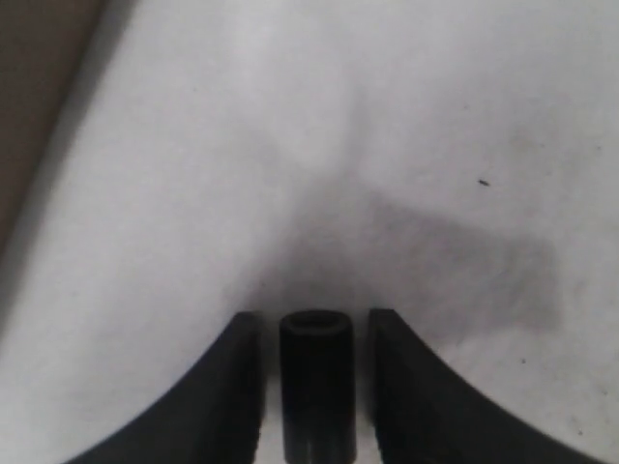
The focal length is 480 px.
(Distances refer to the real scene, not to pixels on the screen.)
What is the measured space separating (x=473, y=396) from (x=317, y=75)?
82 mm

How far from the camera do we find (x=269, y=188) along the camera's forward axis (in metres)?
0.123

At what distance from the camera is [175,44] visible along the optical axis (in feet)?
0.393

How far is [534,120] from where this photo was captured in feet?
0.406

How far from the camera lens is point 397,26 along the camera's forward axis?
12.1cm

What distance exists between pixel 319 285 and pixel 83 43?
0.082 meters

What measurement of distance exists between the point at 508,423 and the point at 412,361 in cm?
2.2

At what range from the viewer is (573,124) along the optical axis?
0.407 feet

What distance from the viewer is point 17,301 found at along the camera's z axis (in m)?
0.124

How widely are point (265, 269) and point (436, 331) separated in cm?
4.8

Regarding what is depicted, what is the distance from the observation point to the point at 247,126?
12.2 centimetres

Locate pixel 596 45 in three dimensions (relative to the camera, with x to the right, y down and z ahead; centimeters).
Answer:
(7.3, -4.2, 12.3)

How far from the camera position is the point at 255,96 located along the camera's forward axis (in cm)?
12.1

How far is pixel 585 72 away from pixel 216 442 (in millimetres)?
121

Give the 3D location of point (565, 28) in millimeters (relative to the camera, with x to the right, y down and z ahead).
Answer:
(65, -46, 122)

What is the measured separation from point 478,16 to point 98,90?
0.097 metres

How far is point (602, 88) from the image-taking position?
0.406 ft

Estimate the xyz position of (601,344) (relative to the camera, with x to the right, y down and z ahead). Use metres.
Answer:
(0.078, 0.036, 0.129)
